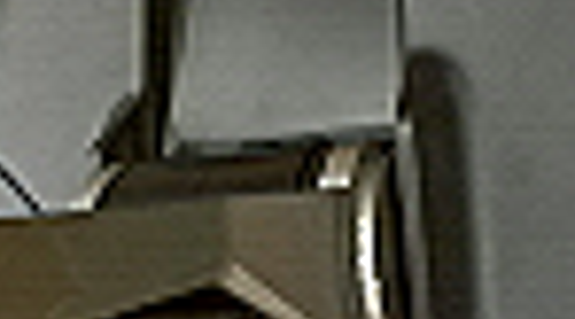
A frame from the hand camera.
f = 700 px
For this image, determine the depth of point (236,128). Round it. about 19 inches
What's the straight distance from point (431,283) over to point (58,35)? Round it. about 13 inches
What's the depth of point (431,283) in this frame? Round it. about 15 inches
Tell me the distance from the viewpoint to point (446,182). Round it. about 15 inches
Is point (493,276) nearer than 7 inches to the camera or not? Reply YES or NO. NO
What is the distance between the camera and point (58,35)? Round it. about 21 inches
